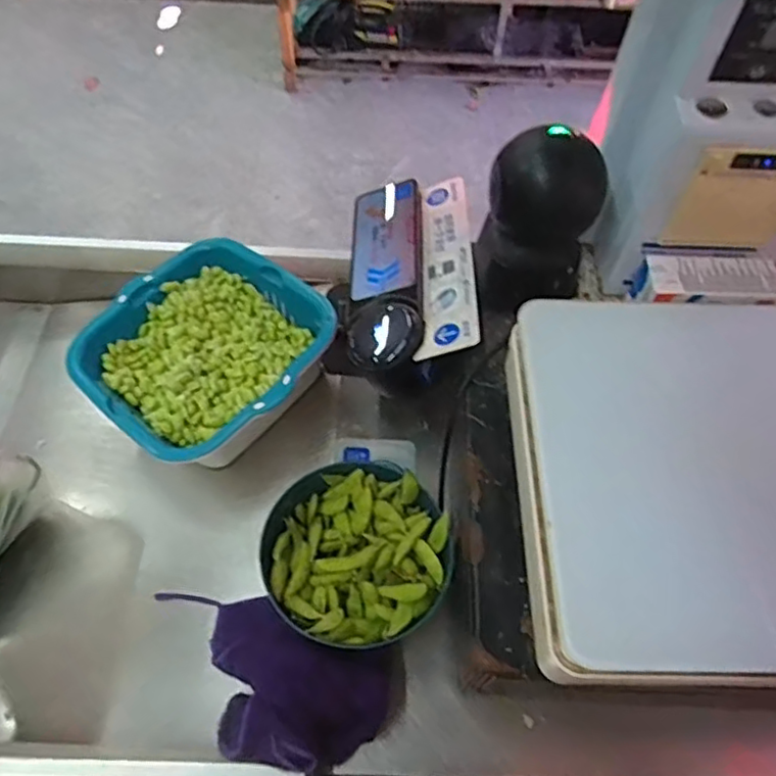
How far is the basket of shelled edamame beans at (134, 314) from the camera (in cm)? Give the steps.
Edges: (122, 432), (285, 269)
Physical span ≈ 23.6 cm
Apparent span = sqrt((285 - 122)^2 + (432 - 269)^2) = 231 px
Focal length ≈ 650 px
Distance = focal length * physical span / apparent span = 650 * 23.6 / 231 = 66.4 cm
